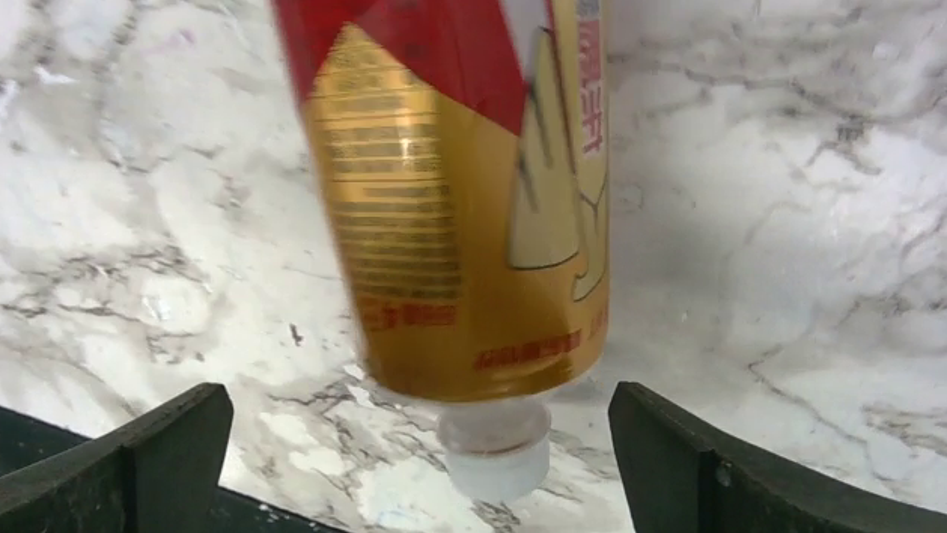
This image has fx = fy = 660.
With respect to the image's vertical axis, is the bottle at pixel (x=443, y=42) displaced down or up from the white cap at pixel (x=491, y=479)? up
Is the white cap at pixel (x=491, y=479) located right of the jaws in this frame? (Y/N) Y
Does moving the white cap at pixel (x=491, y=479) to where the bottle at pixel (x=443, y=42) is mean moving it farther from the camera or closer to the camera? closer
